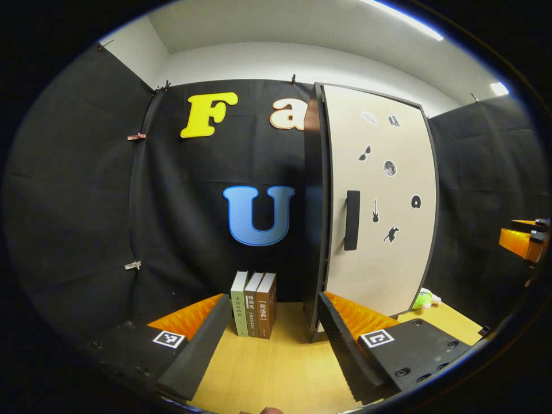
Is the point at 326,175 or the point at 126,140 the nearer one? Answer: The point at 326,175.
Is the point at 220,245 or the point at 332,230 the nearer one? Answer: The point at 332,230.
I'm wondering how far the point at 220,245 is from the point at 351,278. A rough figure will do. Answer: Approximately 62 cm.
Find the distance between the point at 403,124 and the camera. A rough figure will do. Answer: Approximately 41 cm.
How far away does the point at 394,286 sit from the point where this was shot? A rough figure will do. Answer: Approximately 43 cm.
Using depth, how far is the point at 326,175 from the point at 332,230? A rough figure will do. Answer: Approximately 15 cm.
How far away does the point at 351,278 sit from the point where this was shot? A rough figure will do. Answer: Approximately 43 cm.
